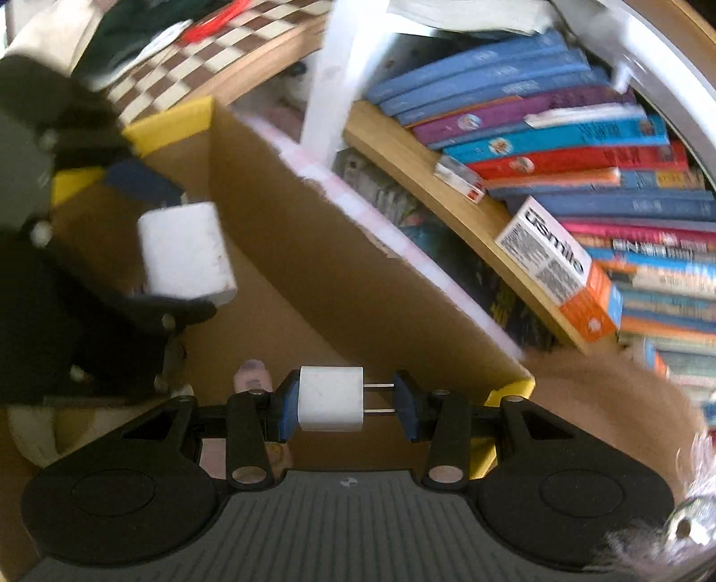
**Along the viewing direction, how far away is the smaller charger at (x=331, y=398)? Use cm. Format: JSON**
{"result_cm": 12.7}

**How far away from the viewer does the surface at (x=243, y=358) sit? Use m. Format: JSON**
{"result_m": 0.221}

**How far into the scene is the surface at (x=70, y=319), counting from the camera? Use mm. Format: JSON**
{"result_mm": 70}

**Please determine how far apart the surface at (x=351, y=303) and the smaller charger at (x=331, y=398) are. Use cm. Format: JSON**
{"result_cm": 6.5}

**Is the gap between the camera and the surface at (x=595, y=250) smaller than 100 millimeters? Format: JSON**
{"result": false}

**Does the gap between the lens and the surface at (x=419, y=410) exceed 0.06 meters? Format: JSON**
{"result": true}

